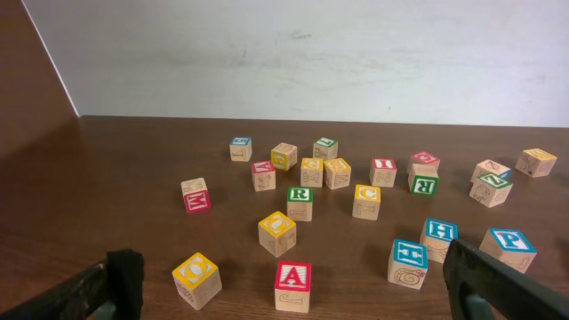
In a horizontally flipped copy of this image, which side of the block at pixel (196,274) would the cube at pixel (504,244) be on, right or left? Answer: left
To crop the cube at pixel (504,244) out of this picture while leaving the block at pixel (196,274) in, which edge, left or right, should the crop come from? Answer: right
